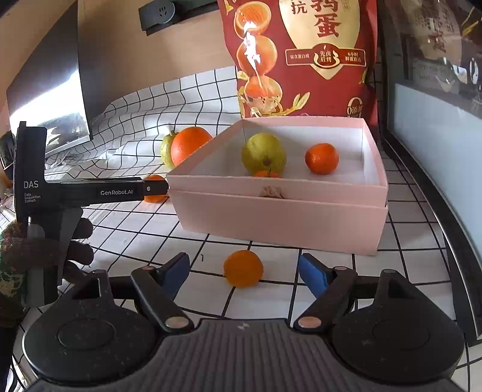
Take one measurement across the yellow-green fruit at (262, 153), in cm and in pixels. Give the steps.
Real size ≈ 5.6 cm
Endpoints: (241, 154), (285, 152)
Size in the image = √((285 - 241)² + (154 - 152)²) = 44 px
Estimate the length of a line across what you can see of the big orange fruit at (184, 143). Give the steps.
Real size ≈ 6.3 cm
Endpoints: (170, 154), (204, 129)
Size in the image = √((204 - 170)² + (154 - 129)²) = 42 px
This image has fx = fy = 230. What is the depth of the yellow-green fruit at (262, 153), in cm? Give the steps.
Distance = focal length · real size / size in the image = 230 · 5.6 / 44 = 29.3 cm
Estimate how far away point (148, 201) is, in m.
0.31
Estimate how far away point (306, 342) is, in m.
0.05
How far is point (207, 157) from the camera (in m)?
0.27
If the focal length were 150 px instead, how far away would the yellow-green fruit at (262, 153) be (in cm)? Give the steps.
Distance = focal length · real size / size in the image = 150 · 5.6 / 44 = 19.1 cm
